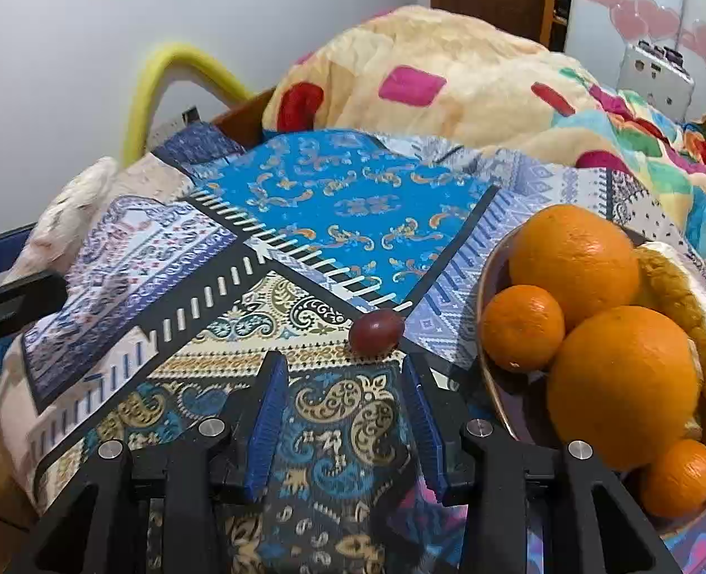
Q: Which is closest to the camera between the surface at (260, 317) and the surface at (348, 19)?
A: the surface at (260, 317)
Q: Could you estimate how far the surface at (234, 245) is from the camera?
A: approximately 20.7 centimetres
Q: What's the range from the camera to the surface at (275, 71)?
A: approximately 128.8 centimetres
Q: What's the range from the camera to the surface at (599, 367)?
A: approximately 8.7 centimetres
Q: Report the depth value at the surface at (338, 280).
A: approximately 18.5 centimetres
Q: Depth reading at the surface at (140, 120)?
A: approximately 86.1 centimetres
